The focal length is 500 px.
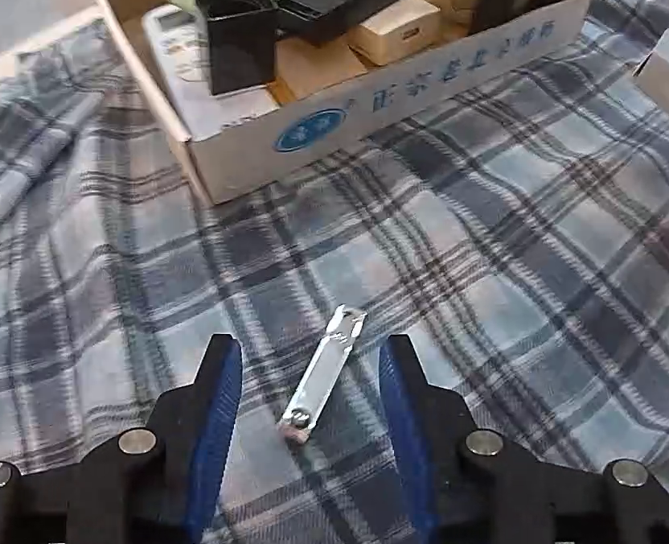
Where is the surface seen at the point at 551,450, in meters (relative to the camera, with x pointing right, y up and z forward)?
(0.069, -0.058, 0.139)

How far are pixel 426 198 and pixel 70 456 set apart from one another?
159 millimetres

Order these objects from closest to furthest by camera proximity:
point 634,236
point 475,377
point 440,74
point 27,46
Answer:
point 475,377 → point 634,236 → point 440,74 → point 27,46

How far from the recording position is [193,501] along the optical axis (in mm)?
70

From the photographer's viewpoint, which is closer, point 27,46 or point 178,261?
point 178,261

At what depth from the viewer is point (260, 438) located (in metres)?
0.146

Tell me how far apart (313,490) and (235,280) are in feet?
0.260

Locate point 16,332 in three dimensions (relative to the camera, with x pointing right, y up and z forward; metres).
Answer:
(-0.125, -0.027, 0.167)

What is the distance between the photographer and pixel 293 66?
21.0 centimetres

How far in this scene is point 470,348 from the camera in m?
0.159

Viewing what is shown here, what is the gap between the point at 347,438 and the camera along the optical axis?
0.482 feet

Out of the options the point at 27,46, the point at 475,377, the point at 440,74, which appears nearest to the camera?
the point at 475,377

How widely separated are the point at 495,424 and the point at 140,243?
0.147m

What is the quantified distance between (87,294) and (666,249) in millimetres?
231

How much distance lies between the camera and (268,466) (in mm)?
142

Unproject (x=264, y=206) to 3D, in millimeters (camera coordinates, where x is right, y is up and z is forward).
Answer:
(-28, 26, 194)

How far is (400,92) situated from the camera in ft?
0.645

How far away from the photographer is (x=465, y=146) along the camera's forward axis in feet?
0.674

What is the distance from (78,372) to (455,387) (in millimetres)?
127

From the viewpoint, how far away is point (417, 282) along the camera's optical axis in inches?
6.78

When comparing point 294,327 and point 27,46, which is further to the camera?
point 27,46

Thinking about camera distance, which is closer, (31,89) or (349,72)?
(349,72)

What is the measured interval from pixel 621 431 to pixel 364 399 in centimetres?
8.8
